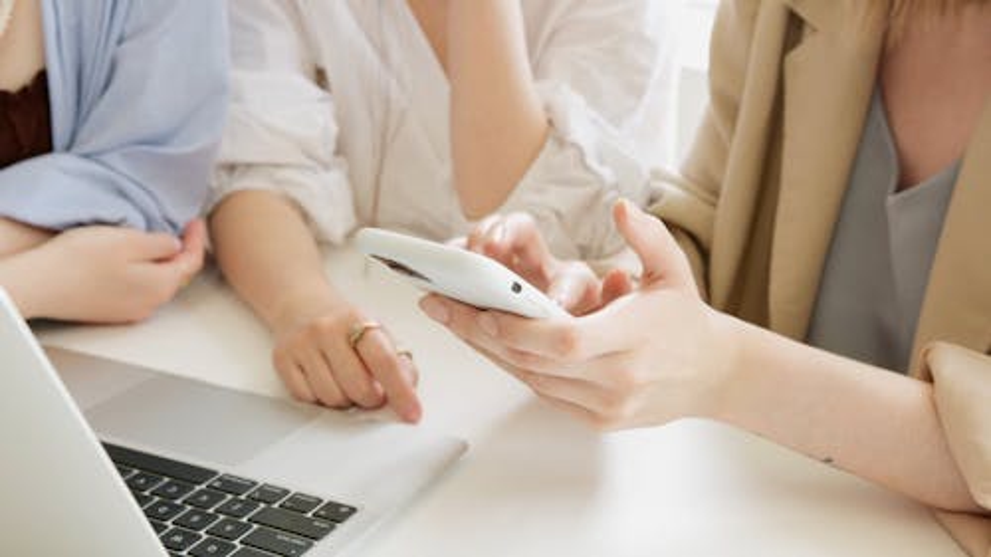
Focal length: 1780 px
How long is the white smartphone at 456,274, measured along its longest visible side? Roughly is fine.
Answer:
The physical length of the white smartphone at 456,274 comes to roughly 5 in.
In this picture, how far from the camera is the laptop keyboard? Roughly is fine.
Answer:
The camera is separated from the laptop keyboard by 45 in.
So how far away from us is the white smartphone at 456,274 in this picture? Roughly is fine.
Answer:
The white smartphone at 456,274 is at a depth of 41 in.
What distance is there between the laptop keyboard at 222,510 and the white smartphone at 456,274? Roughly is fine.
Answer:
The 3D distance between the laptop keyboard at 222,510 and the white smartphone at 456,274 comes to 9 in.
